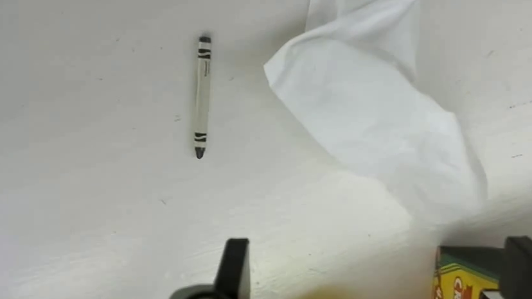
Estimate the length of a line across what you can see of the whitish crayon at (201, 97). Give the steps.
Real span ≈ 9.3 cm
Opposite edges: (198, 158), (205, 33)
Apparent span = sqrt((205 - 198)^2 + (158 - 33)^2) = 125 px
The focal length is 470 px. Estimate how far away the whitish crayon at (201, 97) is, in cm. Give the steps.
Depth = focal length * real span / apparent span = 470 * 9.3 / 125 = 35.0 cm
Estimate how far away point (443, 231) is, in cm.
38.0
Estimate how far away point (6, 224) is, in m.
0.376
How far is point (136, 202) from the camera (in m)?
0.372
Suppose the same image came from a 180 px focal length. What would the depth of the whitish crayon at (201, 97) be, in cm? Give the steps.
Depth = focal length * real span / apparent span = 180 * 9.3 / 125 = 13.4 cm
